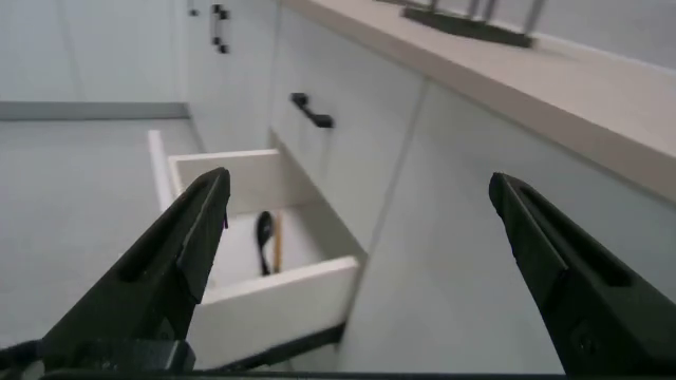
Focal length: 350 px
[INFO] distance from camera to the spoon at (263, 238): 63.8 cm
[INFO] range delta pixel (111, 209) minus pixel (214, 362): 69.5 cm
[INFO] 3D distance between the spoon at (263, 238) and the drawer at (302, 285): 21.5 cm
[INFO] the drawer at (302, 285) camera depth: 44.6 cm
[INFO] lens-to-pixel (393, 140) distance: 35.1 cm
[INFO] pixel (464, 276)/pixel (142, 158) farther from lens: pixel (142, 158)
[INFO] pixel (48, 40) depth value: 135.0 cm
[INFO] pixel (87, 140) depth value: 145.1 cm
